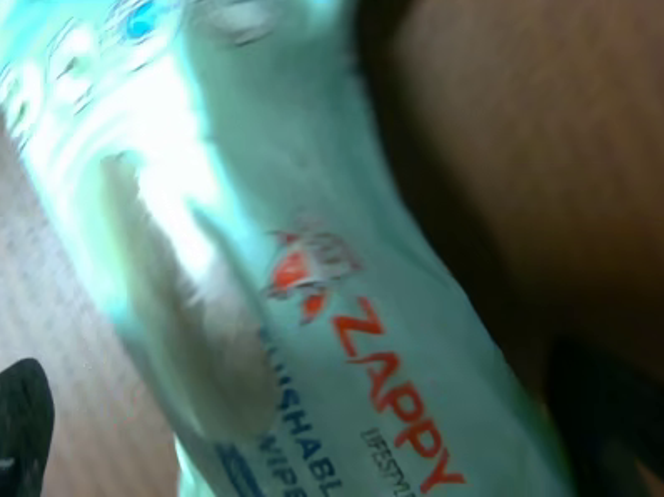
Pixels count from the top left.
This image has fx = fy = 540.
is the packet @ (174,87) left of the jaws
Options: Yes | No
Yes
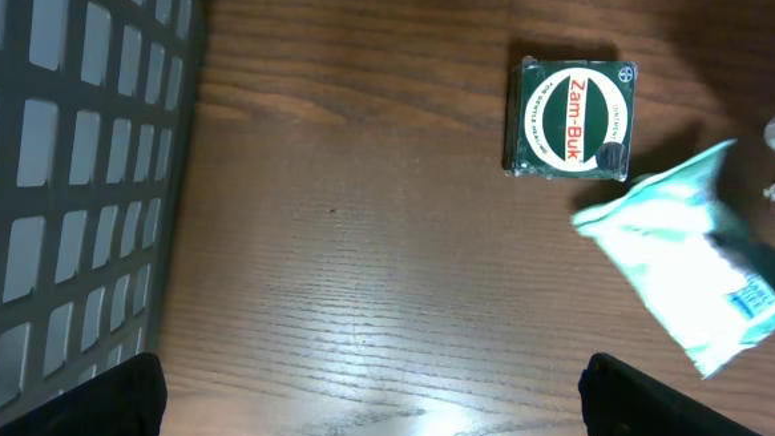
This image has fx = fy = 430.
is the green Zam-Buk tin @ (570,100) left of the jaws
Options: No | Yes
No
